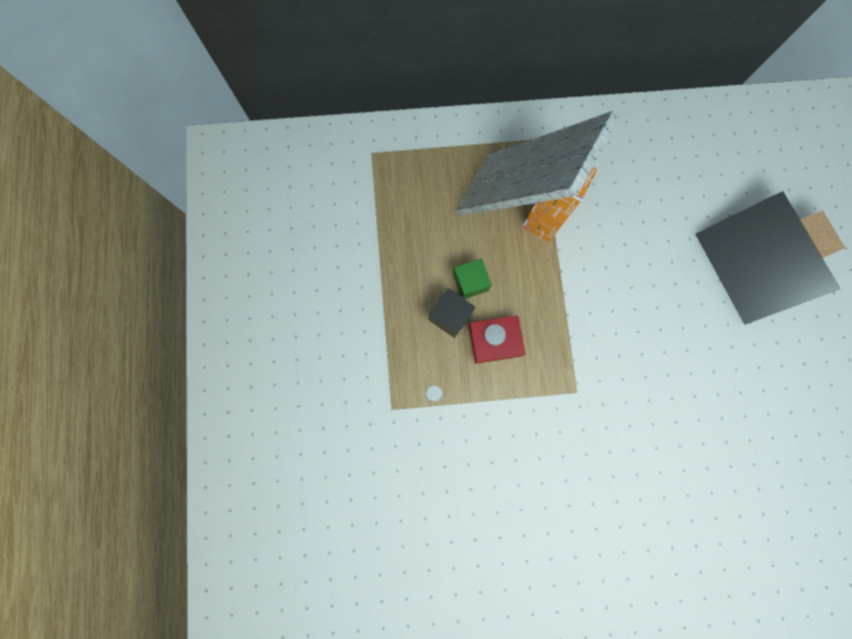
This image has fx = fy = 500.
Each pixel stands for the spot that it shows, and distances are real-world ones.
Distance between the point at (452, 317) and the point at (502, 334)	6.7cm
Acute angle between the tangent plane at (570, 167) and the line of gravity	30 degrees
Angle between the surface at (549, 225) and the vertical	0 degrees
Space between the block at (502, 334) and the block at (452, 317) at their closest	0.5cm
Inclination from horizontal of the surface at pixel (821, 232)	0 degrees
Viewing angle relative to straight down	10 degrees
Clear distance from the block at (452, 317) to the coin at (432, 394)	6.7cm
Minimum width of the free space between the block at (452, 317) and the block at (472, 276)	0.6cm
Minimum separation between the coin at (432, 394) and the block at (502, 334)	5.6cm
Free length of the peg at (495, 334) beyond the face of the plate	0.7cm
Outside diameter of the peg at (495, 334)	2.6cm
